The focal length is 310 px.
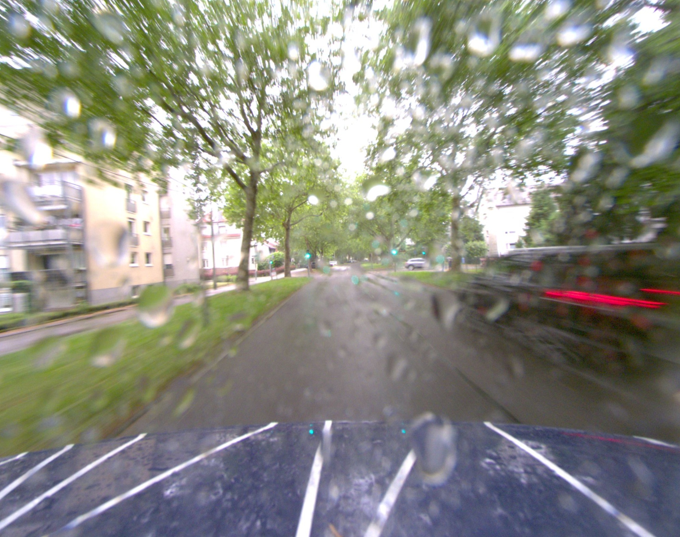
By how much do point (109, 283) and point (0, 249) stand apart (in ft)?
22.1

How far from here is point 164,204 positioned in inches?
1112

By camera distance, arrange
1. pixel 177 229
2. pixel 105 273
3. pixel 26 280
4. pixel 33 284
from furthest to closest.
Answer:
pixel 177 229
pixel 105 273
pixel 26 280
pixel 33 284

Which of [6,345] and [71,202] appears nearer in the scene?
[6,345]

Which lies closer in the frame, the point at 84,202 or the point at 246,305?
the point at 246,305

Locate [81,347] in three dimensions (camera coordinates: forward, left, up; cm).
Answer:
(672, 599, -180)

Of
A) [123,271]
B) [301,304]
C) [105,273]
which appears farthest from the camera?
[123,271]

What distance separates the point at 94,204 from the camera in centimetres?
2007

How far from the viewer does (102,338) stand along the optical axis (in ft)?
24.6

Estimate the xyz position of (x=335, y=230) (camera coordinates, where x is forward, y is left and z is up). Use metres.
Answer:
(65.82, 2.17, 8.01)

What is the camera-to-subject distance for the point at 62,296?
1994 cm

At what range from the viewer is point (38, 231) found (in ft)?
58.8

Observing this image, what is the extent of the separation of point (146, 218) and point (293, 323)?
24.2 m

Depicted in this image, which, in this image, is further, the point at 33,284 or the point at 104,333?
the point at 33,284

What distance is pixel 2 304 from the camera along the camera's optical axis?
771 inches

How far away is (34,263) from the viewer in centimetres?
1950

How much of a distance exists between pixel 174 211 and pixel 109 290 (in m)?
10.0

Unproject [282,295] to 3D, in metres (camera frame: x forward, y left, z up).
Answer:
(14.87, 3.07, -1.32)

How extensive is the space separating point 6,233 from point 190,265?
14120 mm

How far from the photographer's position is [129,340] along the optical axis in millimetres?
6861

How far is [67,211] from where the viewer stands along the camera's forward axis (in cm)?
1823

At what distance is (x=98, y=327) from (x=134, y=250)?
54.7ft

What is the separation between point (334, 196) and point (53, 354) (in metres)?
28.5
